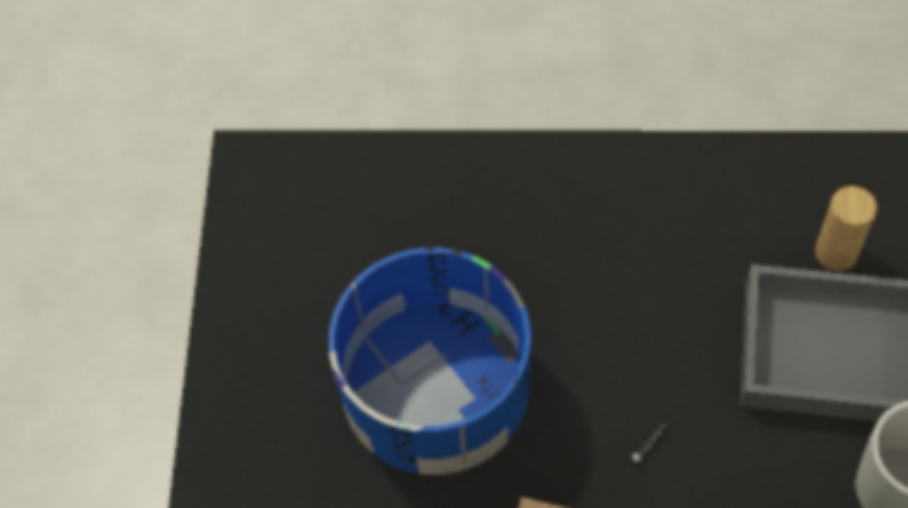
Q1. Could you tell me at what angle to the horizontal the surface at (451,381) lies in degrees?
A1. about 0°

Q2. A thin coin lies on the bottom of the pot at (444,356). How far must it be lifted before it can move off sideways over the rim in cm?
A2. about 6.5 cm

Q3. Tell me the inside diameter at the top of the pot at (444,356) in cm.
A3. about 10.5 cm

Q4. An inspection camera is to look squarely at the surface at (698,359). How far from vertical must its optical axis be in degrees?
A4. about 0°

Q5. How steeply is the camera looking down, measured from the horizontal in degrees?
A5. about 62°

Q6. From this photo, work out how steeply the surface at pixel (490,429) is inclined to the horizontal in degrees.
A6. about 90°

